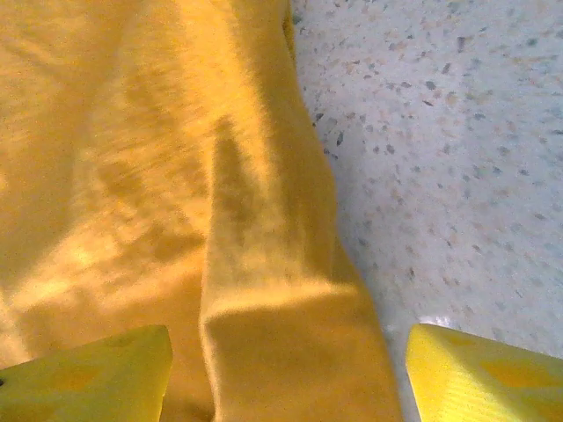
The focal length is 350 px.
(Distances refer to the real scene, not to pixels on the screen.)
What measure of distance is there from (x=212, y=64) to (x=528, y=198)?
0.119m

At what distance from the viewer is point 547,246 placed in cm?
12.1

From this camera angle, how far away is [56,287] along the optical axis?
0.138 m

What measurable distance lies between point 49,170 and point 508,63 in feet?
0.564

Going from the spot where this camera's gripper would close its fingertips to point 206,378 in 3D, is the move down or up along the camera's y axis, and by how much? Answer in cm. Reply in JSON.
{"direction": "down", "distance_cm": 3.0}

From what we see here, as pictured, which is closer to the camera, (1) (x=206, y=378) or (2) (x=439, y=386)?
(2) (x=439, y=386)

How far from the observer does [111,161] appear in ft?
0.427

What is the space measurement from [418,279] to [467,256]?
0.019 meters

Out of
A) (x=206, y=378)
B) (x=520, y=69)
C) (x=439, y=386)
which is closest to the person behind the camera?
(x=439, y=386)

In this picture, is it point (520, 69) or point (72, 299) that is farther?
point (72, 299)

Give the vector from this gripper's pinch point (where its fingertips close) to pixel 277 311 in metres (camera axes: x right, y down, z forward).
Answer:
(-0.003, -0.002, 0.022)

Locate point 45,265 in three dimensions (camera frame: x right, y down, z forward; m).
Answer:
(-0.097, 0.021, 0.139)

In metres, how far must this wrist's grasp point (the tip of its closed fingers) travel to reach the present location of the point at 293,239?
0.031

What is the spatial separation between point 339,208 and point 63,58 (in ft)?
0.383

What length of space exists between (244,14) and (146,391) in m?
0.113

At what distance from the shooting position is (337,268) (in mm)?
115

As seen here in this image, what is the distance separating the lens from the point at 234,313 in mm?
114

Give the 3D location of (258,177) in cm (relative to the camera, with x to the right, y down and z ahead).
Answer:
(-0.8, -1.3, 11.6)

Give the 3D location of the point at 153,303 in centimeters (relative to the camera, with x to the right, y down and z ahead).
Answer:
(-5.0, 3.4, 13.2)

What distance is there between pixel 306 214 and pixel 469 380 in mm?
61

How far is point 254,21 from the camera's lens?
112 mm

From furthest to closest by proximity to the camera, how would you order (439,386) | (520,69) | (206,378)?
(206,378), (520,69), (439,386)

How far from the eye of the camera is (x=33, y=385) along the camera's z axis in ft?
0.208

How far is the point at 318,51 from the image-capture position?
117 millimetres

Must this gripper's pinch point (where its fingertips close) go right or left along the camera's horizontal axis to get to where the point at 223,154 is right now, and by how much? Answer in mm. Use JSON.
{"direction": "left", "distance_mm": 22}

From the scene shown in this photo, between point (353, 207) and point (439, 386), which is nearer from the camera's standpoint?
point (439, 386)

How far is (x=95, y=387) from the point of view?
0.202 ft
